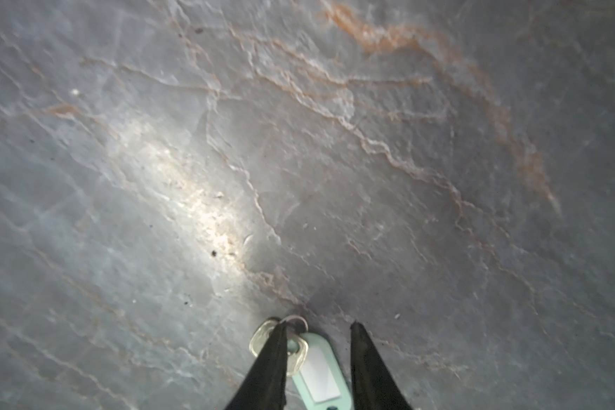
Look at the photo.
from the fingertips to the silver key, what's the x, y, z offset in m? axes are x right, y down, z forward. (-0.008, 0.010, 0.012)
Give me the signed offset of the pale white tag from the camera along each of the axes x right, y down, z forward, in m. (-0.001, 0.075, 0.112)
